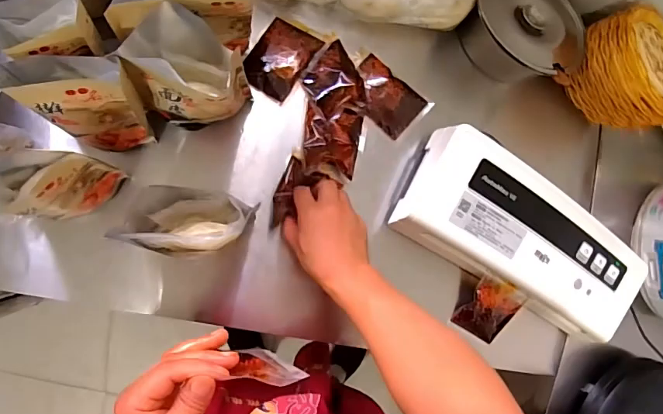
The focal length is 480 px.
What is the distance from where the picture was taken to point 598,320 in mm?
616

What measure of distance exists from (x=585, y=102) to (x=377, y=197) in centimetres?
36.3

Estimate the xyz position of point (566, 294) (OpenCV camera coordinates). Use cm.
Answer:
(32.9, 10.7, 60.1)

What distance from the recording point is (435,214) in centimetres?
57.0

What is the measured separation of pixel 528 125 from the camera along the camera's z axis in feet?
2.528

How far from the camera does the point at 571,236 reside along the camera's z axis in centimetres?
58.3

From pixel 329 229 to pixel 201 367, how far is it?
9.38 inches

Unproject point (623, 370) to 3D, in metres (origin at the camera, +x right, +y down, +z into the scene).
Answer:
(0.489, 0.238, 0.648)

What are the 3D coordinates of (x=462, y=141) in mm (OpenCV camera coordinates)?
(154, -84, 555)

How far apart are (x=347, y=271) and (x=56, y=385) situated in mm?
1190

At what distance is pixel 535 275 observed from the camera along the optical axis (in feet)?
1.938

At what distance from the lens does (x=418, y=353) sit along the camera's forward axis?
0.405 meters

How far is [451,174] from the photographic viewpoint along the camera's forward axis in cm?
56.5

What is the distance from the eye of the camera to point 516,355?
772 millimetres

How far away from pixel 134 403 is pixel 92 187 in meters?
0.284

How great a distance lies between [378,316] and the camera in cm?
45.3
